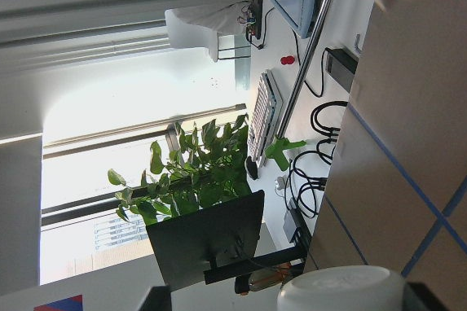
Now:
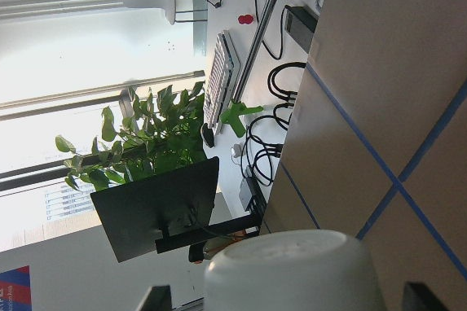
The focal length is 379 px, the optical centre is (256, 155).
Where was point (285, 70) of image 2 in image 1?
[327, 108]
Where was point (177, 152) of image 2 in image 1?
[220, 184]
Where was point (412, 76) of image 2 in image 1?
[451, 117]
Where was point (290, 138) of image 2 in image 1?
[334, 174]
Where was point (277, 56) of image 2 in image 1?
[319, 94]
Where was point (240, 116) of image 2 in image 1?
[284, 151]
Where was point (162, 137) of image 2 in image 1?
[206, 169]
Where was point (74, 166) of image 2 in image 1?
[124, 198]
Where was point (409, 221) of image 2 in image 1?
[455, 256]
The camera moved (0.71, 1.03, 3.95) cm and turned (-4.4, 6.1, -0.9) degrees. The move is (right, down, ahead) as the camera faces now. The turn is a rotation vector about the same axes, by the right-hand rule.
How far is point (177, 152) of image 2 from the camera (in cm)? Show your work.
Match in image 1: (220, 184)
Lens distortion: small
Corrected for the turn = (220, 184) rotated by (4.4, -6.1, 0.9) degrees = (179, 154)
Shift in x = 179 - 177 = 2 px, too small to triangulate
Estimated depth ≈ 301.6 cm
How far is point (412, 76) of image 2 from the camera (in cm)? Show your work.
Match in image 1: (451, 117)
Lens distortion: small
Corrected for the turn = (451, 117) rotated by (4.4, -6.1, 0.9) degrees = (405, 92)
Shift in y = 92 - 76 = 16 px
Pixels from centre = 92 - 155 = -63 px
Depth = (focal length · move down - pixels from centre · move ahead) / shift = (379 · 1.03 - (-63) · 3.95) / 16 = (390.37 - (-248.85)) / 16 = 639.22 / 16 = 40.0 cm
